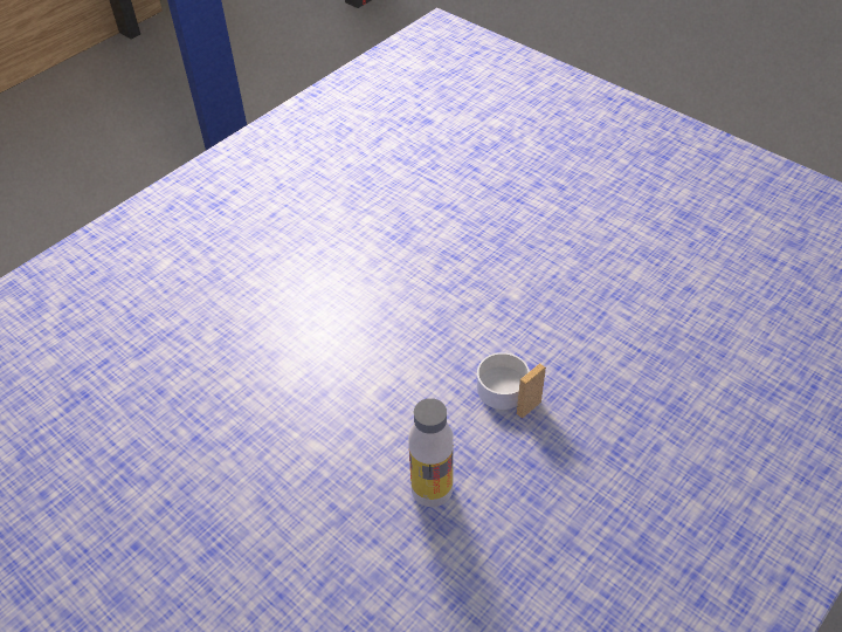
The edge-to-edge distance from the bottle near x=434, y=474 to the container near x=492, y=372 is 9.7 cm.
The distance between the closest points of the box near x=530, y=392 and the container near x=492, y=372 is 0.5 cm.
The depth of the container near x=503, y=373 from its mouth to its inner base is 2.2 cm.
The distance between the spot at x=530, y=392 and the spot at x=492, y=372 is 7.0 cm.
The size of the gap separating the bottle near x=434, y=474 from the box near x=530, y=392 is 10.7 cm.
